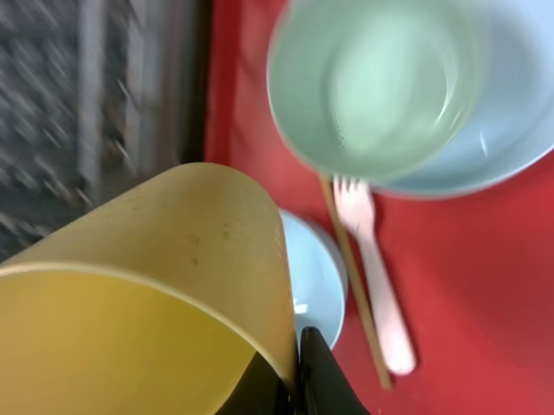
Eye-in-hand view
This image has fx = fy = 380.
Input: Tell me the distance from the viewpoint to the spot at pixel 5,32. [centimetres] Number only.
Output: 39.2
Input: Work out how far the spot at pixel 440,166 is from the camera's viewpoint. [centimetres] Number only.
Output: 22.7
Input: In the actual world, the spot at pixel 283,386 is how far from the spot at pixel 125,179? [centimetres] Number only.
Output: 22.9
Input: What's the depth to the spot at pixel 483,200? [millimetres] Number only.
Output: 225
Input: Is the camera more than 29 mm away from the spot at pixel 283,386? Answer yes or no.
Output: yes
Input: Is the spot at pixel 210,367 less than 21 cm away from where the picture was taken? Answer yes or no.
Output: yes
